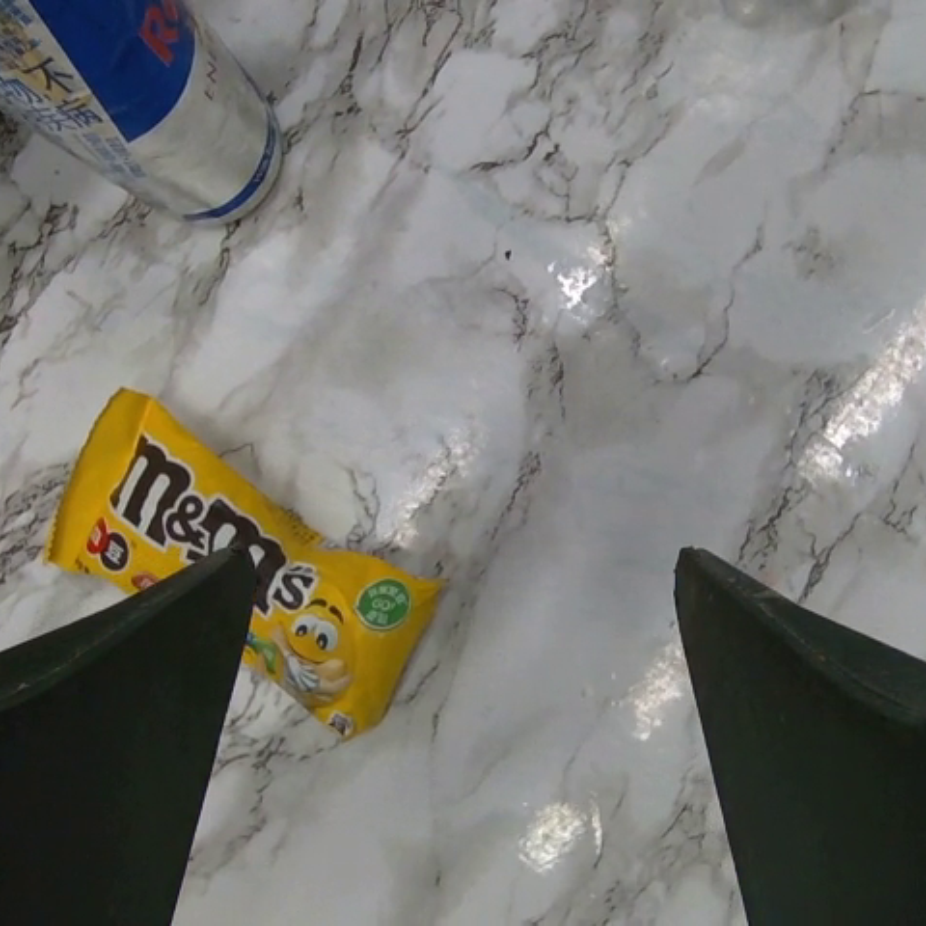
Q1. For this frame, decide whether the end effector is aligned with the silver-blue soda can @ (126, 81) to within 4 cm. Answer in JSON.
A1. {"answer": false}

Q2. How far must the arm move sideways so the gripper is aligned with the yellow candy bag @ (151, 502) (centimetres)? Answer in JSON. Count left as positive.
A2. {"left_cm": 10.0}

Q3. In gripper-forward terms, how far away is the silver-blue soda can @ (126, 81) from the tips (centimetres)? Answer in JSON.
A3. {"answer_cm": 9.7}

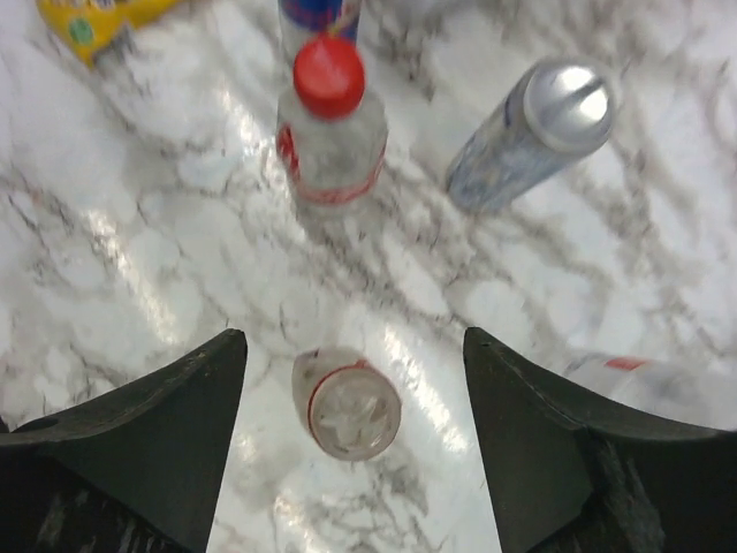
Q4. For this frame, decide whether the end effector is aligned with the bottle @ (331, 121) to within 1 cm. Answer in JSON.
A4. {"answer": false}

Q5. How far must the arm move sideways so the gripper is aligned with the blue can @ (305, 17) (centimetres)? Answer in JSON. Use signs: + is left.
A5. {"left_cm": 3.1}

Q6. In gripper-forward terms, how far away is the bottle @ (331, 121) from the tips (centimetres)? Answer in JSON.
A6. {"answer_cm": 9.2}

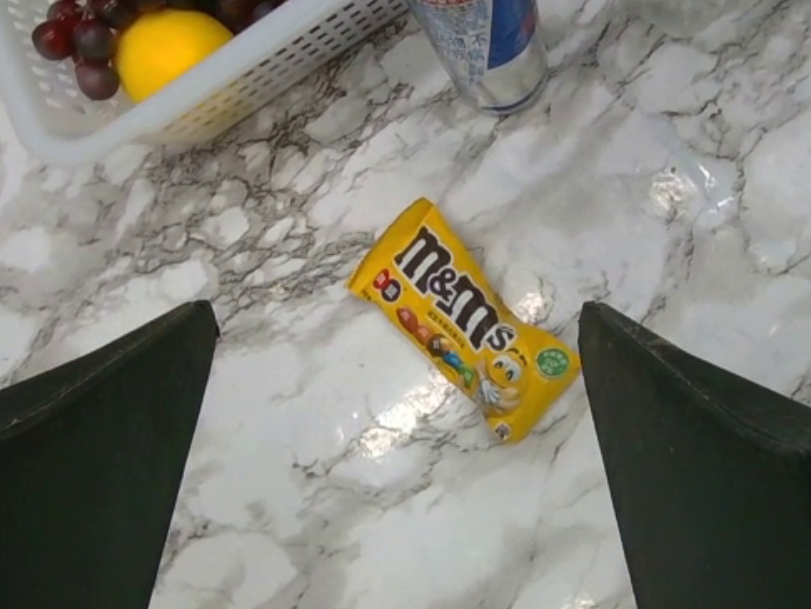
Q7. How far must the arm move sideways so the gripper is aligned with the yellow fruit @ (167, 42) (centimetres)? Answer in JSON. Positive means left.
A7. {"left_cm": 12.8}

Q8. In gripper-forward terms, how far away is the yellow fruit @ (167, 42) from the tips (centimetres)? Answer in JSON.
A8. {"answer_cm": 21.8}

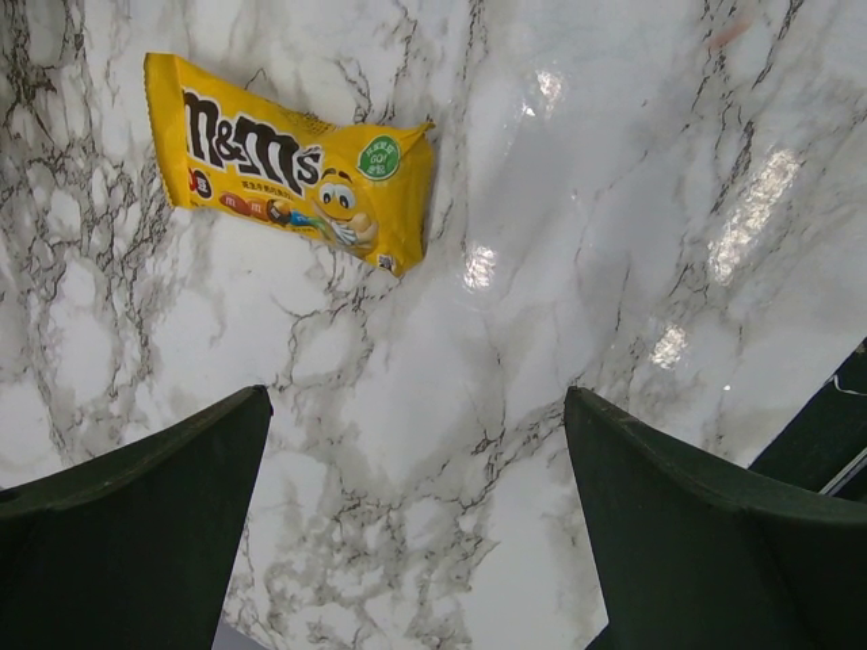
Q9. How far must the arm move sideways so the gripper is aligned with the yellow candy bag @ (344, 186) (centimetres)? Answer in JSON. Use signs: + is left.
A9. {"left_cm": 2.7}

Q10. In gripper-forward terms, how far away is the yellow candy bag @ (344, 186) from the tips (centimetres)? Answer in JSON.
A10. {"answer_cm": 8.2}

